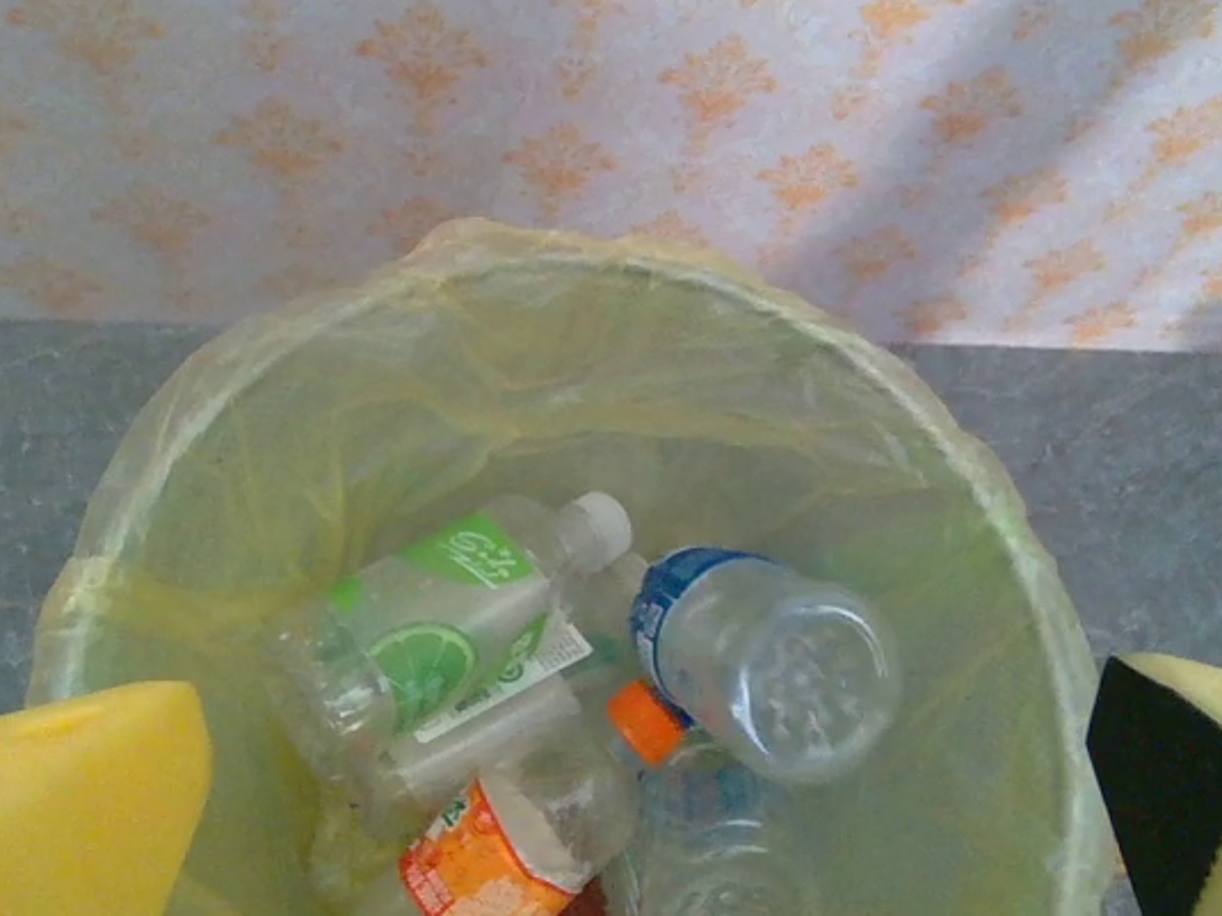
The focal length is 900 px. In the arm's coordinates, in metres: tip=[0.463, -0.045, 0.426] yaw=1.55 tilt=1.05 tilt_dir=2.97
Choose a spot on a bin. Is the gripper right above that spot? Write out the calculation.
Bin: at (549, 366)
Where the gripper would land: (461, 883)
Error right in the image: about 0.009 m
Error up in the image: about 0.158 m
Image right, in the arm's axes = (cos(yaw), sin(yaw)) = (cos(1.55), sin(1.55)) = (0.021, 1.000)
Image up, in the arm's axes = (-sin(yaw), cos(yaw)) = (-1.000, 0.021)
Move = error right * image right + error up * image up = 0.009 * (0.021, 1.000) + 0.158 * (-1.000, 0.021) = (-0.158, 0.012) m
New position = tip + move = (0.463, -0.045) + (-0.158, 0.012) = (0.305, -0.033) m
Distance to move = sqrt((-0.158)^2 + 0.012^2) = 0.158 m
Lined up (within 0.02 m)? 0.158 >= 0.02, so no
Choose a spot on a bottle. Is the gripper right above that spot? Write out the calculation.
Bottle: at (777, 659)
Where the gripper would land: (461, 883)
Error right in the image: about 0.085 m
Error up in the image: about 0.056 m
Image right, in the arm's axes = (cos(yaw), sin(yaw)) = (cos(1.55), sin(1.55)) = (0.021, 1.000)
Image up, in the arm's axes = (-sin(yaw), cos(yaw)) = (-1.000, 0.021)
Move = error right * image right + error up * image up = 0.085 * (0.021, 1.000) + 0.056 * (-1.000, 0.021) = (-0.054, 0.086) m
New position = tip + move = (0.463, -0.045) + (-0.054, 0.086) = (0.409, 0.041) m
Distance to move = sqrt((-0.054)^2 + 0.086^2) = 0.102 m
Lined up (within 0.02 m)? 0.102 >= 0.02, so no
